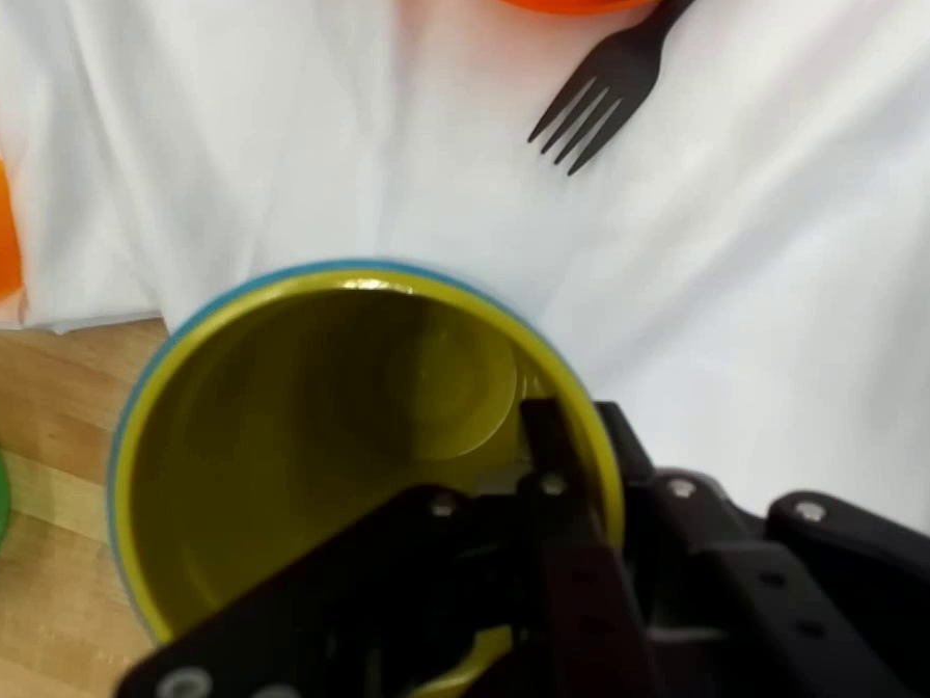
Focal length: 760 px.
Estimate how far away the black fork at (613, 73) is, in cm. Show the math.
Physical size ~ 2.6 cm
Opposite edges: (588, 54), (645, 99)
Size in pixels = sqrt((645 - 588)**2 + (99 - 54)**2) = 73 px
Depth = focal length * physical size / size in pixels = 760 * 2.6 / 73 = 27.1 cm
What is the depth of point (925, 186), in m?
0.260
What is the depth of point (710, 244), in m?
0.275
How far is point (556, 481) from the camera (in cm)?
12.8
